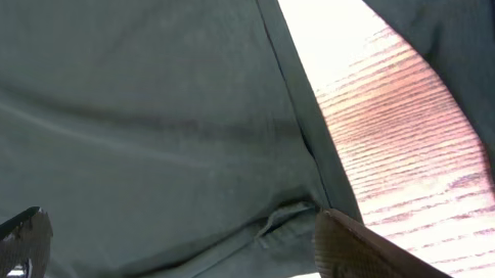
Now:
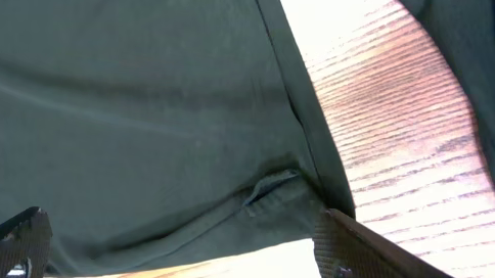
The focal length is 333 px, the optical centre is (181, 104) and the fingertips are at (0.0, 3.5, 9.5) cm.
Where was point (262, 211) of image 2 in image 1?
[276, 243]
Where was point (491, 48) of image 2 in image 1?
out of view
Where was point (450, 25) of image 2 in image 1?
[457, 66]
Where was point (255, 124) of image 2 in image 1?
[268, 156]
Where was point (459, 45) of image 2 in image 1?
[467, 85]
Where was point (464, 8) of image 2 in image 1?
[470, 51]
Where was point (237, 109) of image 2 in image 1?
[251, 142]
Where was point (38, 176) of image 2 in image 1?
[54, 201]
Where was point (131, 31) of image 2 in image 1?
[148, 65]
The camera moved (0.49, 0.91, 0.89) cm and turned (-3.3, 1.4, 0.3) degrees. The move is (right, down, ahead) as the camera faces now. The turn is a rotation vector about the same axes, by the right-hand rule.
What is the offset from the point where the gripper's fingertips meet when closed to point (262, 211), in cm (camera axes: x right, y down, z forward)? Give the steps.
Match in image 1: (276, 243)
Lens distortion: small
Corrected for the turn = (276, 243) rotated by (3.3, -1.4, -0.3) degrees = (266, 220)
Disparity in y = 220 - 211 = 9 px, too small to triangulate
Depth by eye: about 22.9 cm
Right of the camera = (x - centre x) * depth / focal length = (262 - 181) * 22.9 / 333 = 5.6 cm
Down from the camera = (y - centre y) * depth / focal length = (211 - 104) * 22.9 / 333 = 7.4 cm
From the fingertips = (right, down, depth) - fingertips = (5.6, 7.4, 22.9) - (0.0, 3.5, 9.5) = (5.6, 3.9, 13.4) cm
Between the fingers? no
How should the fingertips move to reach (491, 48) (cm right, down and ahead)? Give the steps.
Match in image 1: out of view, so can't triangulate
Depth by eye: about 15.5 cm
Right of the camera: about 14.6 cm
Down from the camera: about -2.7 cm
From the fingertips = (right, down, depth) - fingertips = (14.6, -2.7, 15.5) - (0.0, 3.5, 9.5) = (14.6, -6.2, 6.0) cm
Between the fingers? no
